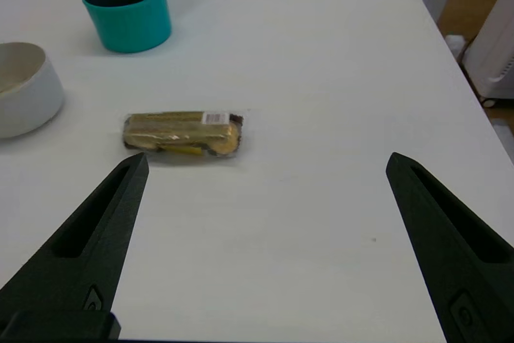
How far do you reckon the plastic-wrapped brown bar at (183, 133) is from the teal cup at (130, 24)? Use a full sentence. The segment joining the plastic-wrapped brown bar and the teal cup has a length of 21.7 centimeters.
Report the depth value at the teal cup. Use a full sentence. The range from the camera to the teal cup is 41.2 centimeters.
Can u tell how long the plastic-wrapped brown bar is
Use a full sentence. The span of the plastic-wrapped brown bar along its longest direction is 11.3 centimeters.
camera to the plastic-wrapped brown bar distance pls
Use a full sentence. Relative to the camera, the plastic-wrapped brown bar sits at a depth of 29.7 centimeters.
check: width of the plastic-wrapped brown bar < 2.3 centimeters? No.
